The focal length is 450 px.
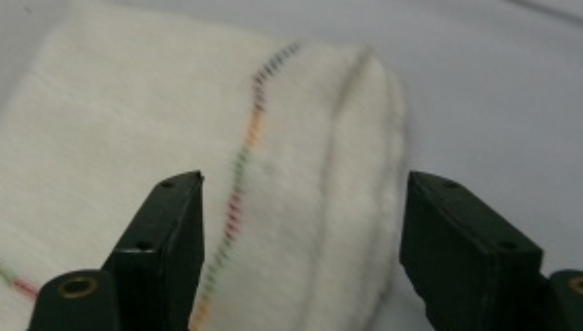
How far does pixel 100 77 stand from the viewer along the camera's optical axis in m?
0.173

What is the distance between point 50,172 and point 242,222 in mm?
78

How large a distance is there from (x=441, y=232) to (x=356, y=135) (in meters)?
0.060

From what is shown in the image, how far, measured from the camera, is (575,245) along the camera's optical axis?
0.401ft

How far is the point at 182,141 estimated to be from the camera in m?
0.146

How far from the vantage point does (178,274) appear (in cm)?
7.7

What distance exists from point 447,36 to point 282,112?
70 millimetres

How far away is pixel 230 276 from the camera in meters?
0.120

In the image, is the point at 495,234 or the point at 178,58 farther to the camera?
the point at 178,58

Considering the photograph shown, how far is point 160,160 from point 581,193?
0.412 ft

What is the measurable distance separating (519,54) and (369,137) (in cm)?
6.4

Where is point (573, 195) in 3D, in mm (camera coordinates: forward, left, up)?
(129, -78, -8)

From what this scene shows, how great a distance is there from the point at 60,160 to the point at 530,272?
14.8 centimetres

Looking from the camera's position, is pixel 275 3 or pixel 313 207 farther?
pixel 275 3

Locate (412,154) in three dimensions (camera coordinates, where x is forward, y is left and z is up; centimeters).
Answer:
(14.2, -3.7, 0.3)

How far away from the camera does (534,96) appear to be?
0.147 m

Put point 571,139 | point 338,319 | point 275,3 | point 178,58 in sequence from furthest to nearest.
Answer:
point 275,3 > point 178,58 > point 571,139 > point 338,319

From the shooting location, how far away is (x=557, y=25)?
16.1cm

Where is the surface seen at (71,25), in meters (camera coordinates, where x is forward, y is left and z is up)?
(0.192, 0.097, 0.061)

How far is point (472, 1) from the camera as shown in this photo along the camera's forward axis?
0.172 metres

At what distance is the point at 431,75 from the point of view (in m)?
0.156

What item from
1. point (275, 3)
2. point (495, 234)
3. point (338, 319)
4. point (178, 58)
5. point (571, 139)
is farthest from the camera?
point (275, 3)

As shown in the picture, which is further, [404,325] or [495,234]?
[404,325]
